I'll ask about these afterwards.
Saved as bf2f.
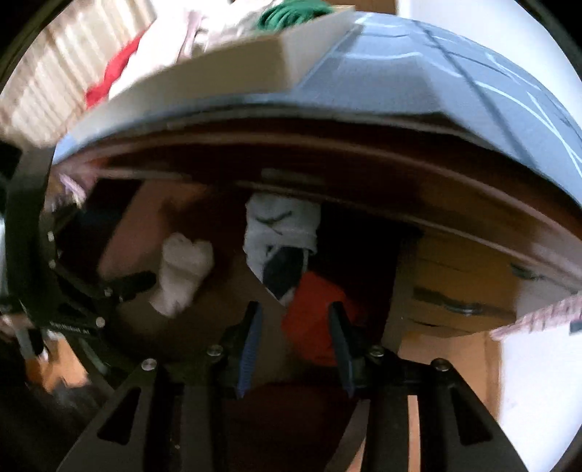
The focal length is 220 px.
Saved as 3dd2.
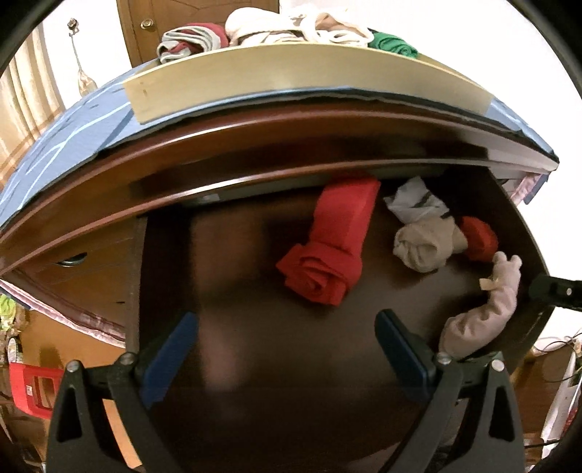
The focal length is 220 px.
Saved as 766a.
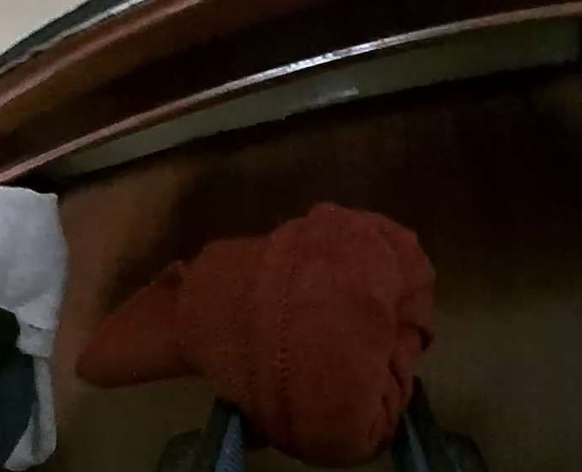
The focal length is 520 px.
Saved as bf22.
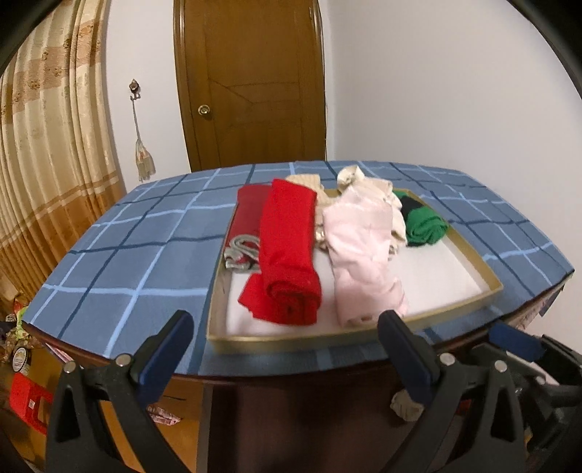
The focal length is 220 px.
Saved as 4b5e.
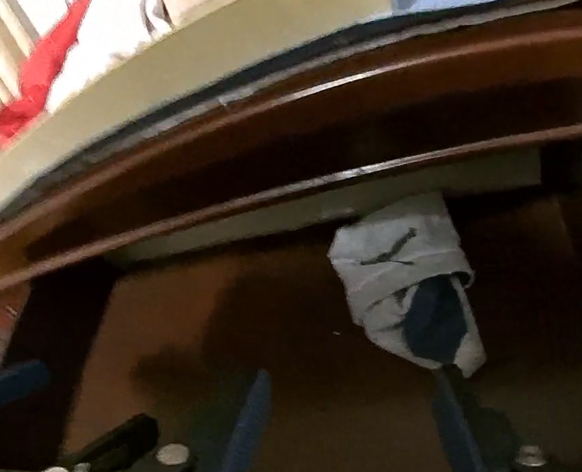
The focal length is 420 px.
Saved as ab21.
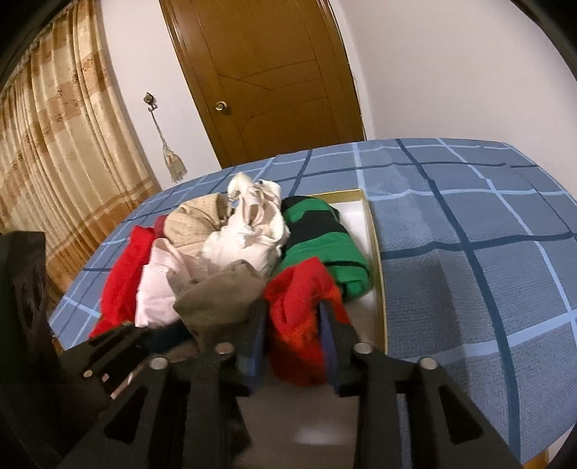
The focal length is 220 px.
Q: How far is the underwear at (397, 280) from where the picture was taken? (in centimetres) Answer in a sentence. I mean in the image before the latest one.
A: Its depth is about 20.9 cm.
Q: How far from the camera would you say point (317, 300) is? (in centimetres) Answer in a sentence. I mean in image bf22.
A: It's about 17.1 cm away.
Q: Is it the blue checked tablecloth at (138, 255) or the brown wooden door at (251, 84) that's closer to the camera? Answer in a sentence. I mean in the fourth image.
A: The blue checked tablecloth is the nearer one.
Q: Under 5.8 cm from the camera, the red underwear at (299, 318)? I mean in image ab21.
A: no
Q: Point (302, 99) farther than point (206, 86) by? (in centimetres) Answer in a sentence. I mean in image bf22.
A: That's about 23.2 cm.
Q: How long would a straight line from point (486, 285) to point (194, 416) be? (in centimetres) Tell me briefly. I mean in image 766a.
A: Approximately 14.2 cm.
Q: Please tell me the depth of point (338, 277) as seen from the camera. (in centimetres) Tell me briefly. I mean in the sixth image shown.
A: About 13.8 cm.
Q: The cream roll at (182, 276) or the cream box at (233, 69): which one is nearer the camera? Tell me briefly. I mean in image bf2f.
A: The cream box, it seems.
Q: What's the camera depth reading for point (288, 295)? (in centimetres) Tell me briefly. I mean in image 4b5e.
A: 26.9 cm or so.
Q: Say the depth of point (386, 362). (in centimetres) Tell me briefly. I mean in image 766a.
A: Close to 8.8 cm.
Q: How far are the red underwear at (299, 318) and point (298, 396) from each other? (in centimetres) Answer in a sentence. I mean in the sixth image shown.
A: I get 6.2 cm.
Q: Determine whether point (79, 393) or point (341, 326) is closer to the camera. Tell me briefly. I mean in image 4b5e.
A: Point (341, 326).
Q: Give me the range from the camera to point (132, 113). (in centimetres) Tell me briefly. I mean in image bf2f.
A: Estimated at 10.2 cm.
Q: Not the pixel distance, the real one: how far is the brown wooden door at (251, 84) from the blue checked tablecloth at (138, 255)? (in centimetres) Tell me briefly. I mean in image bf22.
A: Just about 115.8 cm.
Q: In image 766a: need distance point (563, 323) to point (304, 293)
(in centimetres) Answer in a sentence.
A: It's about 13.2 cm.
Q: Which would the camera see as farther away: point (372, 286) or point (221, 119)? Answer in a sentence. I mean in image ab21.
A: Point (221, 119) is further.
